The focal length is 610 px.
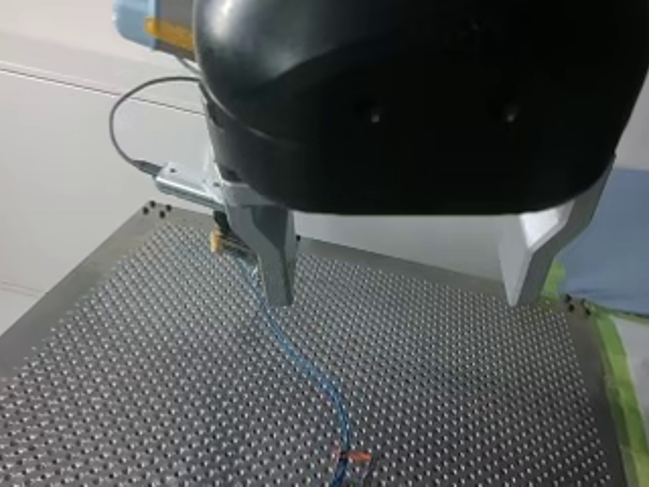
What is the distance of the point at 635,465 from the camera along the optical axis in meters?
0.745

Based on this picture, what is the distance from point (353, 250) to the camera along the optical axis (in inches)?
43.86

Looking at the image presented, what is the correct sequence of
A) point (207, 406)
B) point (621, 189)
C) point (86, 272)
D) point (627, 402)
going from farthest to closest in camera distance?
point (621, 189)
point (86, 272)
point (627, 402)
point (207, 406)

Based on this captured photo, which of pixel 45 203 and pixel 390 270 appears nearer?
pixel 390 270

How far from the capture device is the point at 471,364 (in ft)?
2.863

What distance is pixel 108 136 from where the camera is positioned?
1.646 metres

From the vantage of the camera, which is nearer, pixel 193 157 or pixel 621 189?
pixel 621 189

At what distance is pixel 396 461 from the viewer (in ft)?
2.283

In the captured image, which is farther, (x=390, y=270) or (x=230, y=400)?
(x=390, y=270)

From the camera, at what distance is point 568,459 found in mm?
736

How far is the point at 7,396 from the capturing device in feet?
2.292

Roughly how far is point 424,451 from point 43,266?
5.026ft

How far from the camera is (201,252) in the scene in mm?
1029

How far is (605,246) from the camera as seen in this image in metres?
1.202

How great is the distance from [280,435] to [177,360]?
0.176 metres

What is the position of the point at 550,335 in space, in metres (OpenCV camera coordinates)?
(0.363, 0.148, 0.970)

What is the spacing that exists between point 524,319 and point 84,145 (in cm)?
123.3

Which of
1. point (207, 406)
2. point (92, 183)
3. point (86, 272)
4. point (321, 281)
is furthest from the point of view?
point (92, 183)

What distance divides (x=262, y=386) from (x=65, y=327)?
26.9 cm

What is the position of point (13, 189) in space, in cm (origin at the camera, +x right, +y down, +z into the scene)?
(-86.9, -14.9, 178.2)

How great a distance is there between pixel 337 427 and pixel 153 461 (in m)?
0.211

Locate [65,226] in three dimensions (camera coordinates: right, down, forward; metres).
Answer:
(-0.738, -0.048, 1.811)

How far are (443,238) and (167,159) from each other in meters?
0.749
